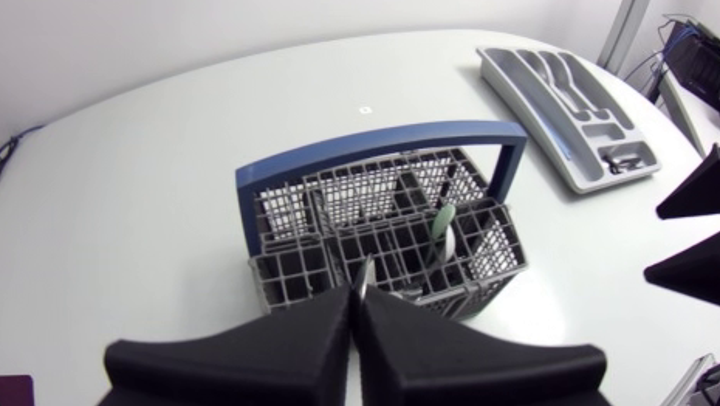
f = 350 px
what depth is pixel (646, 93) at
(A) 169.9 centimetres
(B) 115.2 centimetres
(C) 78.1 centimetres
(B)

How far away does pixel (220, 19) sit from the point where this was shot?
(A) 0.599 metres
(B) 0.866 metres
(A)

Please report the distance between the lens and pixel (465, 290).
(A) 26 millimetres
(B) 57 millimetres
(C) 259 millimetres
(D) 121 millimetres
(C)

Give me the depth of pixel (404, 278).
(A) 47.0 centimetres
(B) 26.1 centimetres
(B)

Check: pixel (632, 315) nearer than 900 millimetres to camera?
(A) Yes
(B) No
(A)

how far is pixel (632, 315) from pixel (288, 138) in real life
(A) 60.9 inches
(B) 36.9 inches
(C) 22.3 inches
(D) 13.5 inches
(C)

